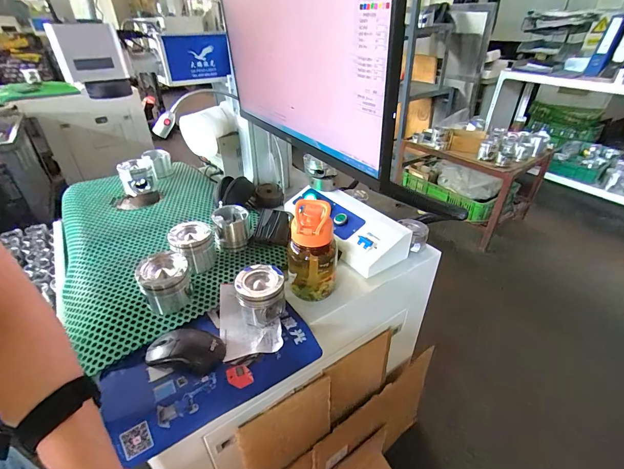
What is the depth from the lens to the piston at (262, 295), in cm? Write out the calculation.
Edges: (259, 264), (259, 327)
True span across the view ≈ 10.7 cm
Apparent span = 327 − 264 = 63 px
Focal length ≈ 310 px
Distance from the camera = focal length × true span ÷ apparent span = 310 × 10.7 ÷ 63 = 52.7 cm
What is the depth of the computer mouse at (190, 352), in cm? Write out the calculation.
Edges: (149, 345), (224, 358)
True span across the view ≈ 11.3 cm
Apparent span = √((224 − 149)² + (358 − 345)²) = 76 px
Distance from the camera = focal length × true span ÷ apparent span = 310 × 11.3 ÷ 76 = 46.1 cm
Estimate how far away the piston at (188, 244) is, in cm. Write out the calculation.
Edges: (194, 220), (194, 273)
True span across the view ≈ 10.2 cm
Apparent span = 273 − 220 = 53 px
Distance from the camera = focal length × true span ÷ apparent span = 310 × 10.2 ÷ 53 = 59.7 cm
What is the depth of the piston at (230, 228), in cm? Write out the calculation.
Edges: (230, 204), (230, 251)
True span across the view ≈ 10.0 cm
Apparent span = 251 − 204 = 47 px
Distance from the camera = focal length × true span ÷ apparent span = 310 × 10.0 ÷ 47 = 66.0 cm
